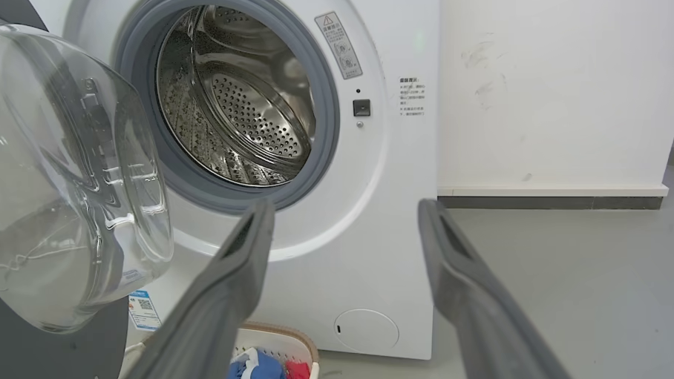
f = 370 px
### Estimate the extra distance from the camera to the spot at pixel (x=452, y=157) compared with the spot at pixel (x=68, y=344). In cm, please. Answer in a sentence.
With the spot at pixel (x=68, y=344) set to zero depth, the spot at pixel (x=452, y=157) sits at 80.0 cm.

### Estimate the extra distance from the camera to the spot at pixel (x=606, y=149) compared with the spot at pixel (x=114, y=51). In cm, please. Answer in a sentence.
With the spot at pixel (x=114, y=51) set to zero depth, the spot at pixel (x=606, y=149) sits at 47.4 cm.

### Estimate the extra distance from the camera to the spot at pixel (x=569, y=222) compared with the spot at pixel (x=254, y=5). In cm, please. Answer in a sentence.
With the spot at pixel (x=254, y=5) set to zero depth, the spot at pixel (x=569, y=222) sits at 57.8 cm.

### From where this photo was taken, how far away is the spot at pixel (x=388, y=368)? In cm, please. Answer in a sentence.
In this image, the depth of the spot at pixel (x=388, y=368) is roughly 67.4 cm.

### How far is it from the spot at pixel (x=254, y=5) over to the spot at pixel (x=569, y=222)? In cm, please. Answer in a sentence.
A straight line from the spot at pixel (x=254, y=5) to the spot at pixel (x=569, y=222) would be 100.5 cm long.

